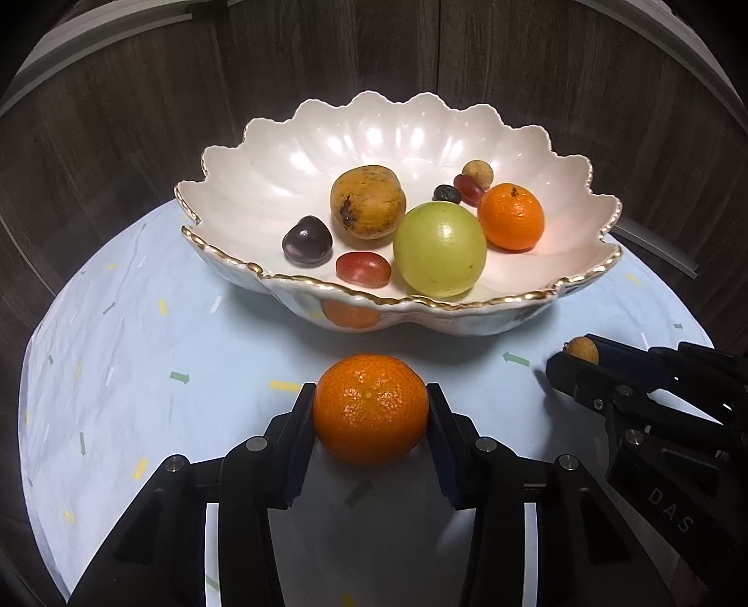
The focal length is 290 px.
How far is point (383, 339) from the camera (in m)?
0.147
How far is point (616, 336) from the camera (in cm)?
13.7
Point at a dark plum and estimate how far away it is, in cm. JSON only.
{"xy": [306, 240], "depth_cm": 15.7}
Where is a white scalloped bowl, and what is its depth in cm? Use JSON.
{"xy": [420, 301], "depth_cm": 8.5}
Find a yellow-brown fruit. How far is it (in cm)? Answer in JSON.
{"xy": [367, 202], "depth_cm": 15.2}
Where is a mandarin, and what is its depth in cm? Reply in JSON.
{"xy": [371, 411], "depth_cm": 9.2}
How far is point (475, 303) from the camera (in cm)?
7.8
